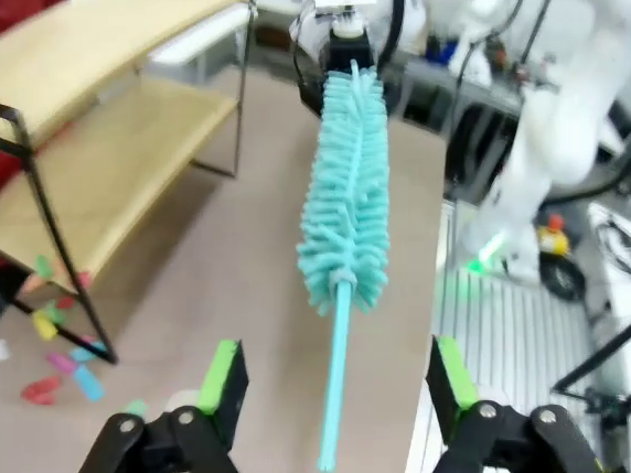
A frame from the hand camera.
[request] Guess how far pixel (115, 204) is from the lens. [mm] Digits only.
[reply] 423
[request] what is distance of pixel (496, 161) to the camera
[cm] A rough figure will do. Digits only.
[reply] 192
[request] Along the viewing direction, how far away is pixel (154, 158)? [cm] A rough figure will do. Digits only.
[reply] 49
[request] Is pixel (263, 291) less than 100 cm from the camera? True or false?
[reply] true
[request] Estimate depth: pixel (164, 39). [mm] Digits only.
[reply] 330
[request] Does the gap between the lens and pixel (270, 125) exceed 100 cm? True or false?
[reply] false
